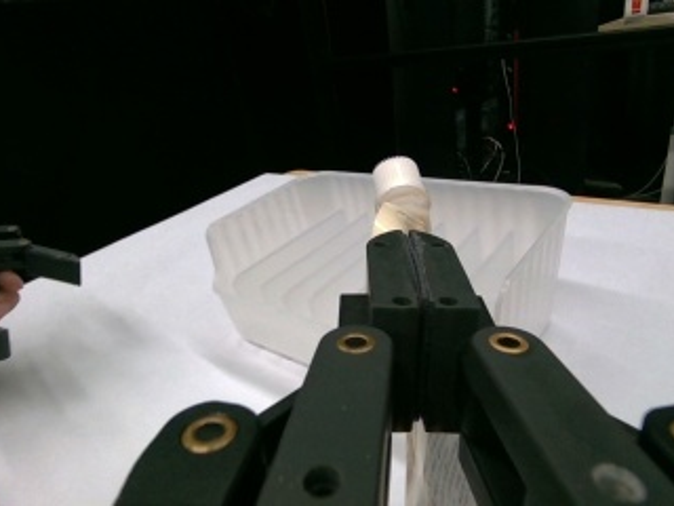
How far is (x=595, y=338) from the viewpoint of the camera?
0.290 metres

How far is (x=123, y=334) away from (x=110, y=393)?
7.9 cm

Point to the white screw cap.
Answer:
[399,180]

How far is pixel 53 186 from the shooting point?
41.89 inches

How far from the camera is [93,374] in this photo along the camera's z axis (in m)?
0.371

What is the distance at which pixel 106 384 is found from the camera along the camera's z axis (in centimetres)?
35.5

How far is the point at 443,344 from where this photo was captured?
78mm

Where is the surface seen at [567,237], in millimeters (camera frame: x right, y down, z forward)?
(213, -15, 409)

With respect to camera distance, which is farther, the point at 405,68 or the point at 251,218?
the point at 405,68

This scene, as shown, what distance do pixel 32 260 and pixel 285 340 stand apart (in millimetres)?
201

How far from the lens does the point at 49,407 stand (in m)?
0.346

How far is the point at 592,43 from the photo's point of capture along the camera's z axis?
0.983m

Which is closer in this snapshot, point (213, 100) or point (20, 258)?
point (20, 258)

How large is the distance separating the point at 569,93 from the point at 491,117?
0.464m

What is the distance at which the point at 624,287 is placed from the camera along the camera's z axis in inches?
12.89

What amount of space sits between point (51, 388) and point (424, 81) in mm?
1464

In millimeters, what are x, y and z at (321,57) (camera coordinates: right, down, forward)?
(-48, -626, 1473)

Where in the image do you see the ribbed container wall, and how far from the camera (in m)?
(279, 262), 0.348 m

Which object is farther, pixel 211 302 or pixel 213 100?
pixel 213 100
